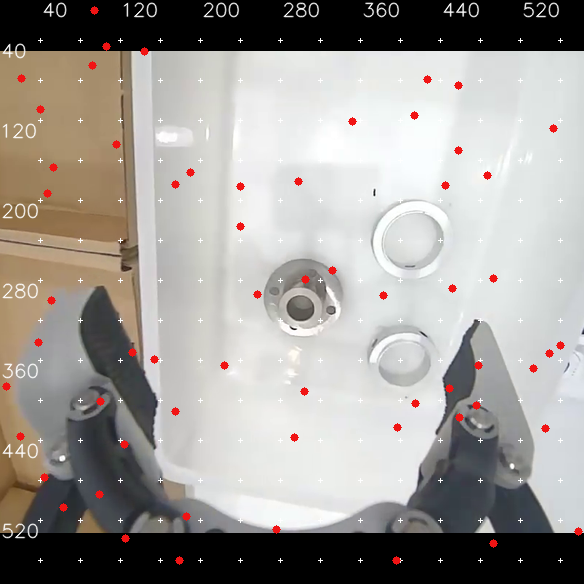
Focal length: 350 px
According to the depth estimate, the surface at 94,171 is 24 centimetres from the camera.
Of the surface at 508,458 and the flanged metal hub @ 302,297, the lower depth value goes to the surface at 508,458.
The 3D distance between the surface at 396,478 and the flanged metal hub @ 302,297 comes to 19 centimetres.
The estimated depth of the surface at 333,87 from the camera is 21 centimetres.
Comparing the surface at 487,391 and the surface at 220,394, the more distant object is the surface at 220,394.
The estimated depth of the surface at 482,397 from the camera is 9 centimetres.
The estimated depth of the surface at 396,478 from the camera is 30 centimetres.
